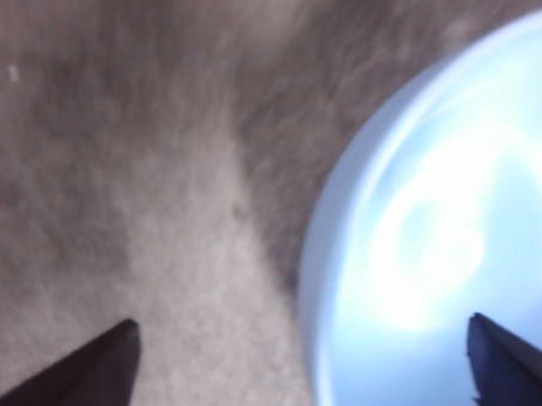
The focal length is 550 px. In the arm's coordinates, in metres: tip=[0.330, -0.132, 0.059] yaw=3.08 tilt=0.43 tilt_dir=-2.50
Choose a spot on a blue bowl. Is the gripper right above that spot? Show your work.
Blue bowl: pixel (508, 190)
Going straight down, the gripper lands at: (309, 331)
Offset right in the image: about 0.074 m
Offset up in the image: about 0.029 m
Image right, in the arm's axes = (cos(yaw), sin(yaw)) = (cos(3.08), sin(3.08)) = (-0.998, 0.062)
Image up, in the arm's axes = (-sin(yaw), cos(yaw)) = (-0.062, -0.998)
Move = offset right * image right + offset up * image up = 0.074 * (-0.998, 0.062) + 0.029 * (-0.062, -0.998) = (-0.076, -0.024) m
New position = tip + move = (0.330, -0.132) + (-0.076, -0.024) = (0.254, -0.156) m
Distance to move = sqrt((-0.076)^2 + (-0.024)^2) = 0.080 m
Lined up (within 0.02 m)? 0.080 >= 0.02, so no
